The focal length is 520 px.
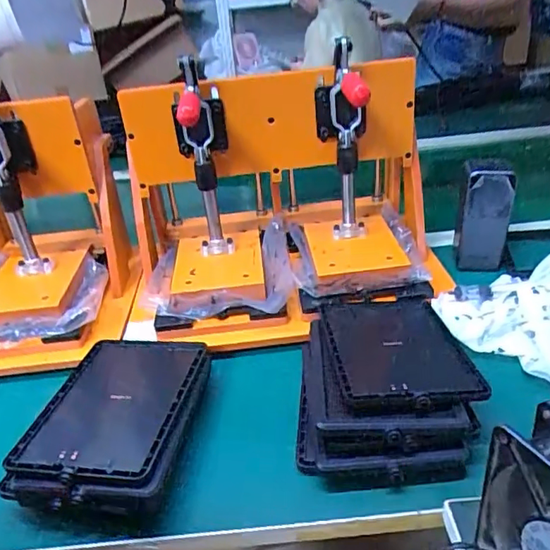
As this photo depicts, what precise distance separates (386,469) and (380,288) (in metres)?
0.216

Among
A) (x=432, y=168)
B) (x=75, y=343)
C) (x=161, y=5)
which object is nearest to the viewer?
(x=75, y=343)

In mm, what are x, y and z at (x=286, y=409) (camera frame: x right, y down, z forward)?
(11, 126, 492)

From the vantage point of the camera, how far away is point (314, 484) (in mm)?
416

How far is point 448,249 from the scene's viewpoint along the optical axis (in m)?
0.734

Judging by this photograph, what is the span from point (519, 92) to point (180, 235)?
3.189ft

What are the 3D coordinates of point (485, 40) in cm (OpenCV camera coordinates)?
(50.6, -56.3, 125.4)

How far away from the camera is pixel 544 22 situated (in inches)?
84.15

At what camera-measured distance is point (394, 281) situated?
0.565 meters

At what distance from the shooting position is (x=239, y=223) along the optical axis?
0.687 meters

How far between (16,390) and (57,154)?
26.5 cm

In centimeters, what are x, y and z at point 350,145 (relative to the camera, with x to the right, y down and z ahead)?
(8.4, -14.5, 58.4)

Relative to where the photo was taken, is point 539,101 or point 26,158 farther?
point 539,101

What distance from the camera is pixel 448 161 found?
46.06 inches

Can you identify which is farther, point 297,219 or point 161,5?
point 161,5

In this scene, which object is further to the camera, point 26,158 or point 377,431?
point 26,158

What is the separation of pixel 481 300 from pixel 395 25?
967 millimetres

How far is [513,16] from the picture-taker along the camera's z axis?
1181mm

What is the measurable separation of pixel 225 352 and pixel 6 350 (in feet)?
0.766

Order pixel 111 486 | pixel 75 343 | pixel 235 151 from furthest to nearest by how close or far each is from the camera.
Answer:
pixel 235 151 → pixel 75 343 → pixel 111 486

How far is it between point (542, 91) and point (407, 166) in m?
0.891

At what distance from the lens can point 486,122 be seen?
1290 mm

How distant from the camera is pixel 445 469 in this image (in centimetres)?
40.3
